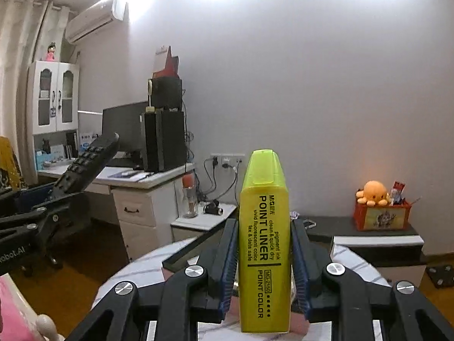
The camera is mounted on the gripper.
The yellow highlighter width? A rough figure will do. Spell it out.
two centimetres

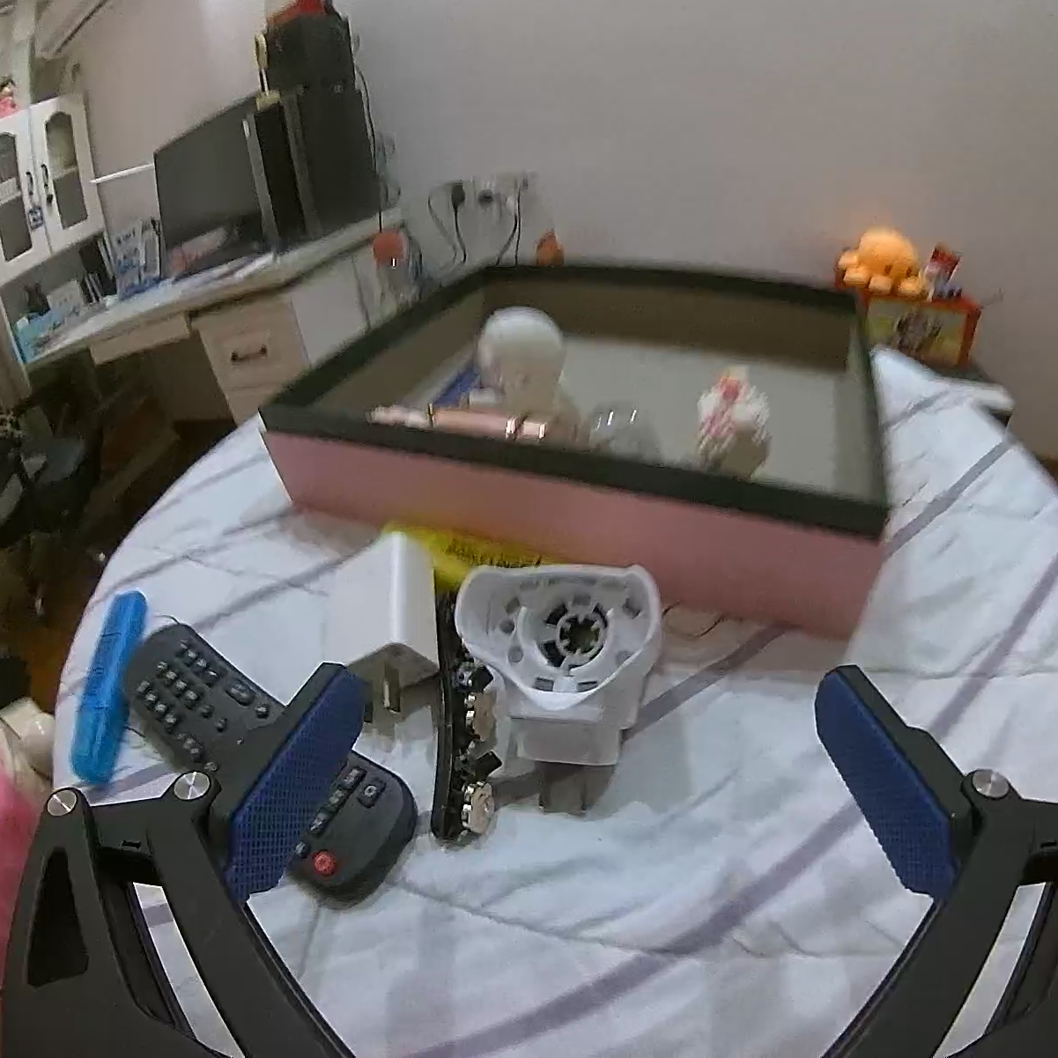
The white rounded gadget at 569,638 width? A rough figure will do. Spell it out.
five centimetres

